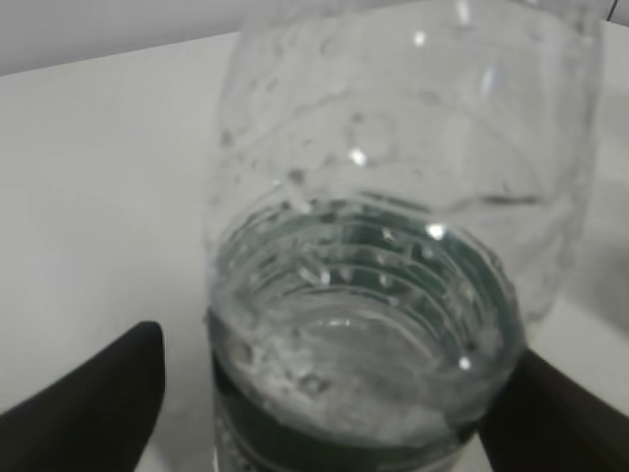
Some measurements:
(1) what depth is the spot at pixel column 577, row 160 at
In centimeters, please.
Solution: Approximately 31.5 centimeters
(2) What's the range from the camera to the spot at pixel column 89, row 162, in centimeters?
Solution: Approximately 26.6 centimeters
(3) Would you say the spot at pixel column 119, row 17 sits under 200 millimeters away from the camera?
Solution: No
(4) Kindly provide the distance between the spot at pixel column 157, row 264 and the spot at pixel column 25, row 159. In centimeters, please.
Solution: Approximately 11.6 centimeters
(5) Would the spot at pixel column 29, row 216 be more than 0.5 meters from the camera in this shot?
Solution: No
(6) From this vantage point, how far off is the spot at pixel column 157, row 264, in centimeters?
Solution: Approximately 20.8 centimeters
